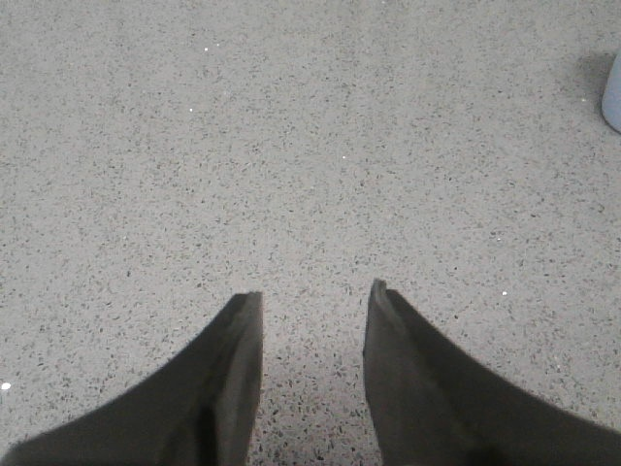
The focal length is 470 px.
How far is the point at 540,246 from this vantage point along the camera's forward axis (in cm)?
31.1

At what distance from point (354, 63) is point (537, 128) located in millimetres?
158

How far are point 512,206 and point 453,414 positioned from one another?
0.948 feet

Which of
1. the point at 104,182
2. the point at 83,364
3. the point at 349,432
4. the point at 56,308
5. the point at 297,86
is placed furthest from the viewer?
the point at 297,86

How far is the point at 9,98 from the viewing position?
414mm

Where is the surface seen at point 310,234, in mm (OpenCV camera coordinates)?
(-1, 16, 325)

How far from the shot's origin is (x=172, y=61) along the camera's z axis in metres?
0.430

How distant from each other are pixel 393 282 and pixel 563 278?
105 mm

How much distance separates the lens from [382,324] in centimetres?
10.5

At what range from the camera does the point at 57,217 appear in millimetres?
343

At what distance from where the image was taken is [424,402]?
78 millimetres

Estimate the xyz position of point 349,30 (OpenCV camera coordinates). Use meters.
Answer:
(0.036, -0.167, 0.442)

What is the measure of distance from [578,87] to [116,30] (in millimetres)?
414

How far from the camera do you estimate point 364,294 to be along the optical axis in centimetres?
29.9

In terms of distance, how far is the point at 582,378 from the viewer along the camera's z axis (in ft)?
0.873

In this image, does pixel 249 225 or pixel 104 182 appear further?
pixel 104 182

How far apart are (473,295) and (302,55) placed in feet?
0.838

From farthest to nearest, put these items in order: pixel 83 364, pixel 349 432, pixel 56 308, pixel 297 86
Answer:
pixel 297 86 > pixel 56 308 > pixel 83 364 > pixel 349 432

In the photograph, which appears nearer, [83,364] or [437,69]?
[83,364]

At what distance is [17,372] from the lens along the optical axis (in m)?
0.283

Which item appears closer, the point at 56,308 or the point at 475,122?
the point at 56,308

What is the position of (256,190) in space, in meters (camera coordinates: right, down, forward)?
(-0.040, -0.015, 0.347)

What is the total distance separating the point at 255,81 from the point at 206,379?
0.364 m
